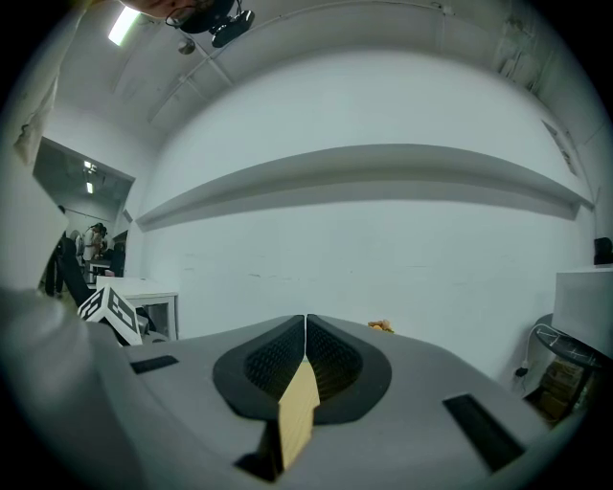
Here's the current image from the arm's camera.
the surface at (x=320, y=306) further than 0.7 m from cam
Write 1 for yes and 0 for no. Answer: 0
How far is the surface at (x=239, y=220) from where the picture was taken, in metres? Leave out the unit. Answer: 0.779
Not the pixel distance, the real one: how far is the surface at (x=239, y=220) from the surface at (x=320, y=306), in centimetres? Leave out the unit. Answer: 62.6
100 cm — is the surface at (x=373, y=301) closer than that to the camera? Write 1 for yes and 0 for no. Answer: 1
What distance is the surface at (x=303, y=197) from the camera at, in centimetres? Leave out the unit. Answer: 67.7
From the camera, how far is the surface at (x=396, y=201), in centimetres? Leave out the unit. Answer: 54.4
